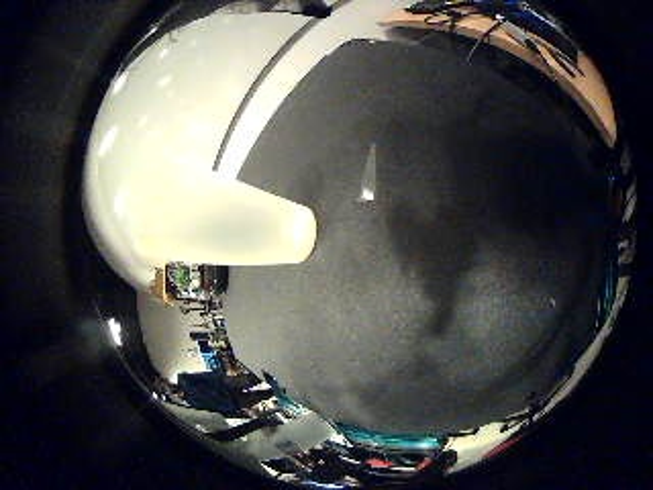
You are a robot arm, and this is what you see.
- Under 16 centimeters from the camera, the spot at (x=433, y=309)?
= Yes
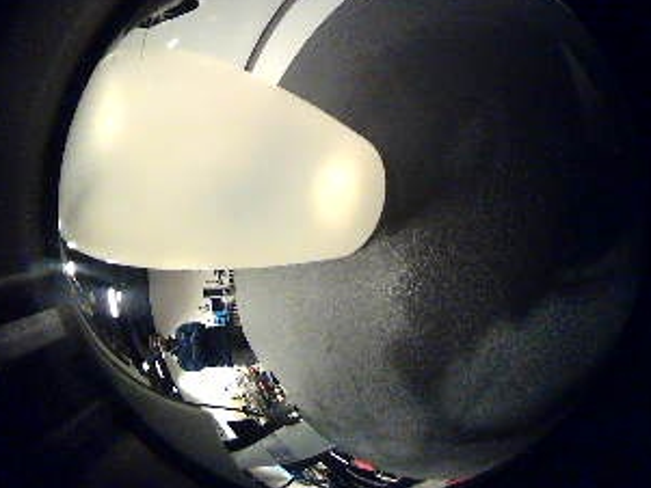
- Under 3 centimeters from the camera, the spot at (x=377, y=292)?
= No
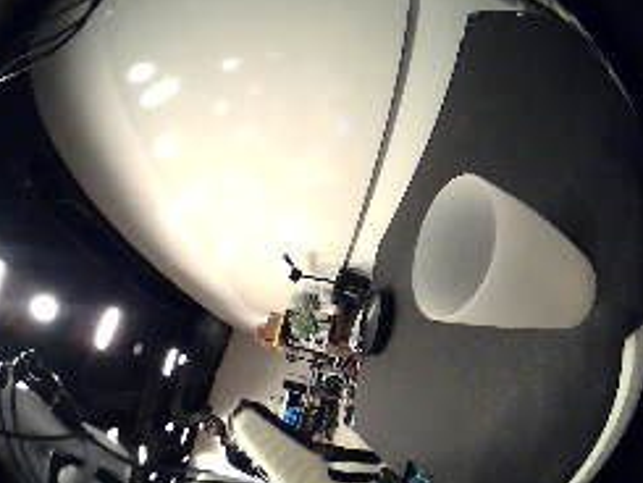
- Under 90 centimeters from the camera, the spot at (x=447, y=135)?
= Yes
